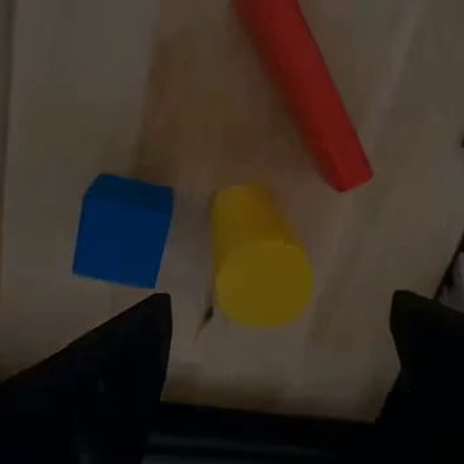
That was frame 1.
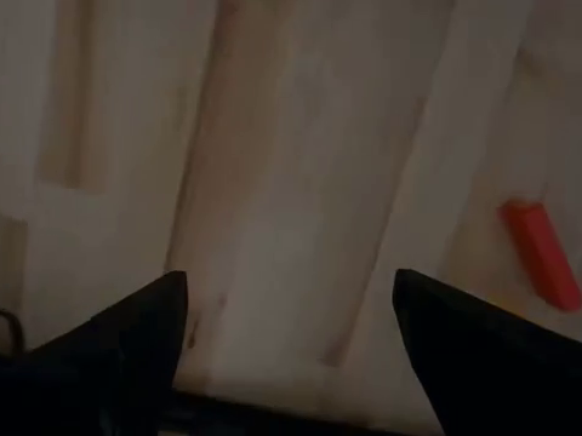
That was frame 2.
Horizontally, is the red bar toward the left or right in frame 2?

right

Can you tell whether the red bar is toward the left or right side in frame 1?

right

